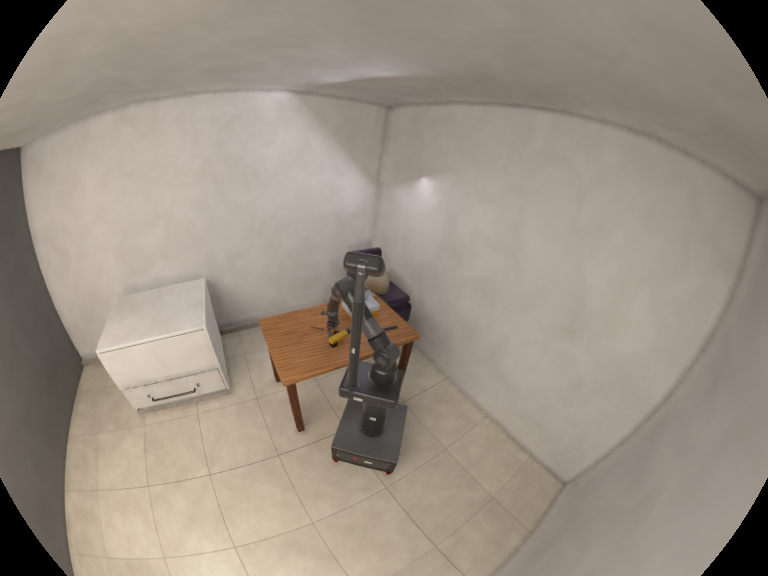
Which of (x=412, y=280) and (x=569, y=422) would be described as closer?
(x=569, y=422)

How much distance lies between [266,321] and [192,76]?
76.22 inches

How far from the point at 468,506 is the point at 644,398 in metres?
1.451

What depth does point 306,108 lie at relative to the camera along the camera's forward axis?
6.534ft

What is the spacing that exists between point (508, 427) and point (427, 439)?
0.780 m

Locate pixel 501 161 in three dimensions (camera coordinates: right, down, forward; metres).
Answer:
(0.861, -0.927, 1.601)

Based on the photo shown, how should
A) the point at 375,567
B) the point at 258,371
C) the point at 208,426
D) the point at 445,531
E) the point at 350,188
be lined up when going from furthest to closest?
the point at 350,188 > the point at 258,371 > the point at 208,426 > the point at 445,531 > the point at 375,567

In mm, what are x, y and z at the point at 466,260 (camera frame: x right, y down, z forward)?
(696, -232, 2095)

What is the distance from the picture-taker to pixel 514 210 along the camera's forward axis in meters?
1.624

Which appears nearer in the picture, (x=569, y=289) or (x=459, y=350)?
(x=569, y=289)

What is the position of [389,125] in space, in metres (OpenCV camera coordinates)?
(0.062, -1.826, 2.505)

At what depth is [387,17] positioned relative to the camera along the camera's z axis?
57.6 centimetres

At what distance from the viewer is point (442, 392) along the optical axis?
7.757 ft

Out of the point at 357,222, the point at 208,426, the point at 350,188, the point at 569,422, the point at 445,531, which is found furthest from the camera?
the point at 357,222

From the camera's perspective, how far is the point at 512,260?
5.671 feet

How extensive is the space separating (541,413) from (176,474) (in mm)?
2931

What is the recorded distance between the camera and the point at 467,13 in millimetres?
463

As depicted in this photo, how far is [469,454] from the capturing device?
177.0cm

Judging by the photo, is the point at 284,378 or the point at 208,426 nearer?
the point at 284,378

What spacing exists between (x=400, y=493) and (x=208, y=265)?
2667 mm

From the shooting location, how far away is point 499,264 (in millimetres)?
1831

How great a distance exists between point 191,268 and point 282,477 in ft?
6.854

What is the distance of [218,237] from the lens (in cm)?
213.8
